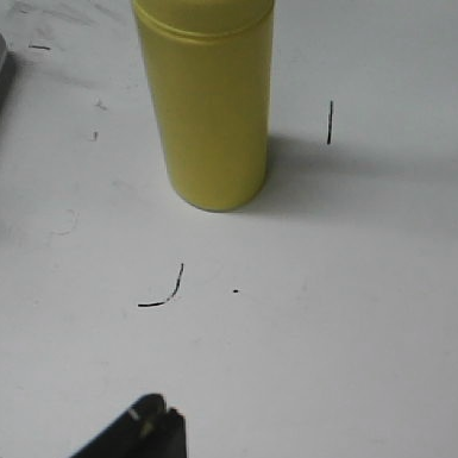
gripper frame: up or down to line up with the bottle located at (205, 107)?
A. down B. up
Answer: B. up
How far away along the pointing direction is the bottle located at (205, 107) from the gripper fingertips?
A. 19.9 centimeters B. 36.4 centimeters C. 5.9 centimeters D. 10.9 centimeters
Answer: A. 19.9 centimeters
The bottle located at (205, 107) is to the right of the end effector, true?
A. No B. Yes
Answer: A. No
